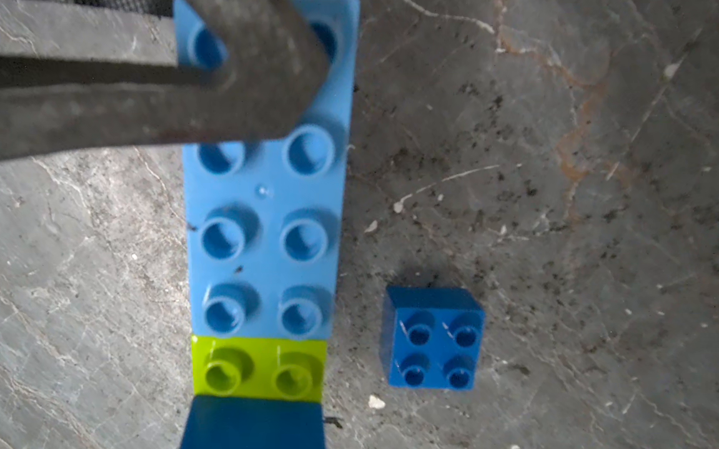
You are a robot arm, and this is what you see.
Input: Estimate depth: the loose dark blue square brick at (x=434, y=341).
(A) 68.8 cm
(B) 16.4 cm
(C) 141.0 cm
(D) 33.5 cm
Output: (B) 16.4 cm
Input: Tell me: the light blue brick at (x=264, y=236) or the point at (x=496, y=387), which is nearer the camera?
(A) the light blue brick at (x=264, y=236)
(B) the point at (x=496, y=387)
Output: (A) the light blue brick at (x=264, y=236)
Input: From where this photo was taken, how far away is the point at (x=606, y=35)?
(A) 8.8 cm
(B) 16.5 cm
(C) 30.8 cm
Output: (B) 16.5 cm
Input: How far from the camera would you say the point at (x=423, y=202) is?
(A) 17.0 cm
(B) 8.6 cm
Output: (A) 17.0 cm
Input: What depth does the camera see the point at (x=38, y=193) at?
(A) 14.7 cm
(B) 9.1 cm
Output: (A) 14.7 cm
Input: Which of the point at (x=143, y=418) and the point at (x=243, y=263) is the camera farther from?
(A) the point at (x=143, y=418)
(B) the point at (x=243, y=263)
Output: (A) the point at (x=143, y=418)
